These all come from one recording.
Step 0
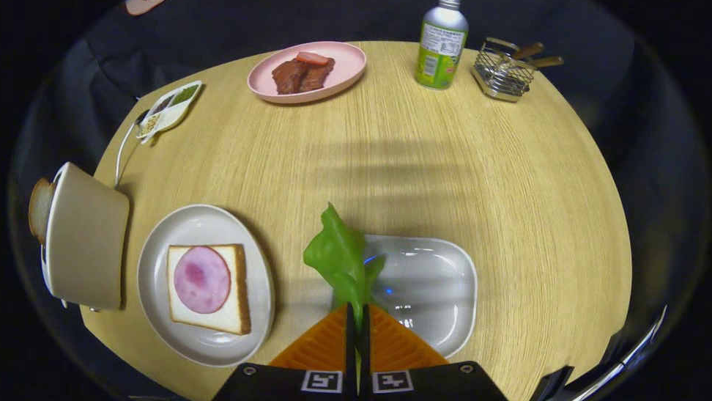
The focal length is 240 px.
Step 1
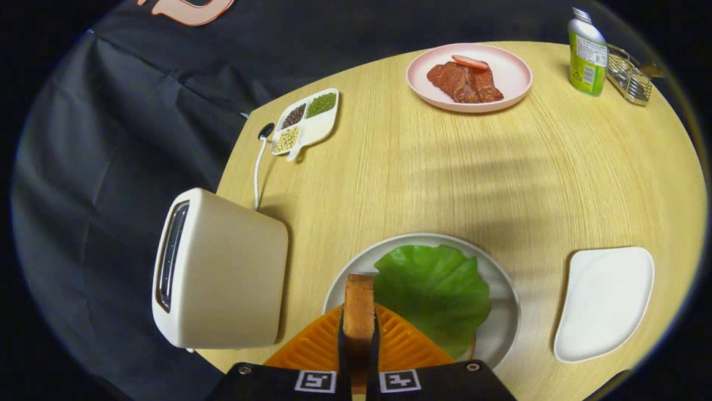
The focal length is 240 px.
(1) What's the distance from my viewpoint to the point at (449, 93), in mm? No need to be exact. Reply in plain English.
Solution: The point at (449, 93) sits about 314 millimeters away.
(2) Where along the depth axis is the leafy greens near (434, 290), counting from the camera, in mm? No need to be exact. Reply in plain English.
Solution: Approximately 212 millimeters.
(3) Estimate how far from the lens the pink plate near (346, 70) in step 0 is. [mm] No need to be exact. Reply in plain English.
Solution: 367 millimeters.
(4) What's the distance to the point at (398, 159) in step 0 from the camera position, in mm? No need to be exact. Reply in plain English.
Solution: 282 millimeters, roughly.
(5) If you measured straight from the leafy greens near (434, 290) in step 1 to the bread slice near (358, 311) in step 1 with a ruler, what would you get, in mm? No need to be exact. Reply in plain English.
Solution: I'd say 130 millimeters.
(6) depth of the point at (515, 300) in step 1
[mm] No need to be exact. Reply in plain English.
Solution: Roughly 163 millimeters from the viewpoint.
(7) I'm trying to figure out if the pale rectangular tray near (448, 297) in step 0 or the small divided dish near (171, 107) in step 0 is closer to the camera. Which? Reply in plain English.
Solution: the pale rectangular tray
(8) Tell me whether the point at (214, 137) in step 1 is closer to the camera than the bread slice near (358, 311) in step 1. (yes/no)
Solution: no
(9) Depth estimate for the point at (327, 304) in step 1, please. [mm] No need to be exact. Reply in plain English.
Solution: The point at (327, 304) in step 1 sits about 246 millimeters away.
